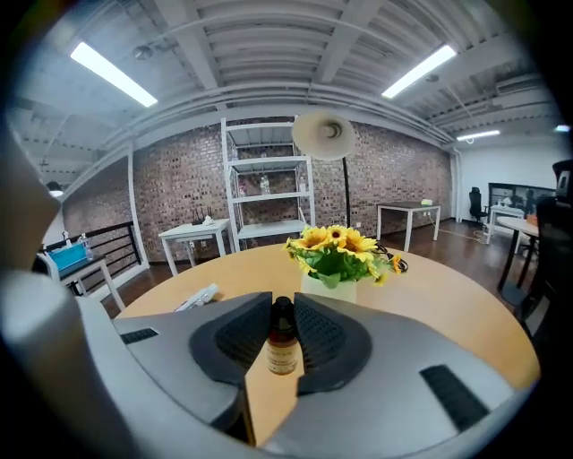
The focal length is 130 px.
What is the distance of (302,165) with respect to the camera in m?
2.09

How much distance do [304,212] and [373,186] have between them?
1.53 metres

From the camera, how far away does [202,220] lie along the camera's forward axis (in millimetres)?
1716

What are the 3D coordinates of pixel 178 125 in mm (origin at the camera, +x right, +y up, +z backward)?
(-1885, 1772, -1736)

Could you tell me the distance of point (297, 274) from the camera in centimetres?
41.5

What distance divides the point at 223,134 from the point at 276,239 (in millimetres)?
1717

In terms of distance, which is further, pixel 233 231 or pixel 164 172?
pixel 164 172

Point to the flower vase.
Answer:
(325, 290)

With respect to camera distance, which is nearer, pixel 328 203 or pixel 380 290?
pixel 380 290

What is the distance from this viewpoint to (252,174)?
6.752 feet

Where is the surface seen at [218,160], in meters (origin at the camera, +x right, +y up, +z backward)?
(-1.056, 1.040, -1.977)

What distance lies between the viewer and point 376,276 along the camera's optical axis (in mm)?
203

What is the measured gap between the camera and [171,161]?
1.86 meters

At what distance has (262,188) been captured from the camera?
1.63 m

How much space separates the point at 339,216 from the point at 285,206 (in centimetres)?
101.4

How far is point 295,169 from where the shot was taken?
2.08 m

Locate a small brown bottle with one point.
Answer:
(280, 345)

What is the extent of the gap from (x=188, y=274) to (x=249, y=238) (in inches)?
70.68

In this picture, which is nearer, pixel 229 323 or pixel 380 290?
pixel 229 323
